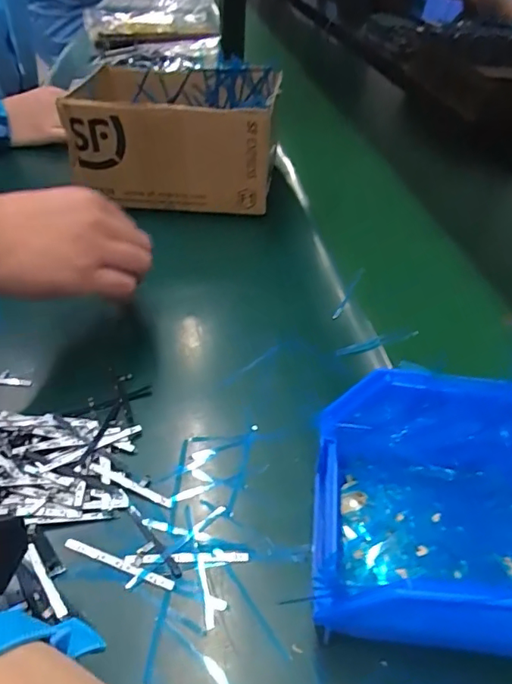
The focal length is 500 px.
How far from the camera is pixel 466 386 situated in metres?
0.24

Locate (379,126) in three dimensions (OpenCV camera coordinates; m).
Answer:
(0.275, -0.481, 1.113)

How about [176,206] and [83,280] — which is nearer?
[83,280]

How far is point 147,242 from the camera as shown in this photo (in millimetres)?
344

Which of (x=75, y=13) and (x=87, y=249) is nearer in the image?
(x=87, y=249)

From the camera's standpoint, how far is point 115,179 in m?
0.50

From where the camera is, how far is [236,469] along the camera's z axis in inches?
11.16

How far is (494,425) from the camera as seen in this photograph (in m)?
0.25

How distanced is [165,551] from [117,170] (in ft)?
1.25

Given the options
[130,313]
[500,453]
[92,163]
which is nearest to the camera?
[500,453]

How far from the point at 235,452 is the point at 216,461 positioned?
1.2cm

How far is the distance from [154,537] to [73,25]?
2424 mm

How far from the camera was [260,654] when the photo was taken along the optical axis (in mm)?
214

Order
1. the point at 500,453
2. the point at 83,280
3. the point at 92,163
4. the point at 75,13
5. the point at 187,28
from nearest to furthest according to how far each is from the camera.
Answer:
the point at 500,453 → the point at 83,280 → the point at 92,163 → the point at 187,28 → the point at 75,13

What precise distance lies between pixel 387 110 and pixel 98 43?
2.115 ft

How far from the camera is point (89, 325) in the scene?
1.247 feet

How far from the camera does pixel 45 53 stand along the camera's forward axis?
212.8 cm

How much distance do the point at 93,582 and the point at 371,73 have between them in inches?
50.25

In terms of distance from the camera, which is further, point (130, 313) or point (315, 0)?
point (315, 0)

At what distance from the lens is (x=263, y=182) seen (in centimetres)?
48.7

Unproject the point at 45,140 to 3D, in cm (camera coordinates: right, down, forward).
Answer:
(-27.4, -26.1, 64.3)

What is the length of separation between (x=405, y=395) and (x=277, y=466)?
0.09 metres

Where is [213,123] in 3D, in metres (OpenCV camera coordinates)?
(-0.039, -0.200, 0.457)
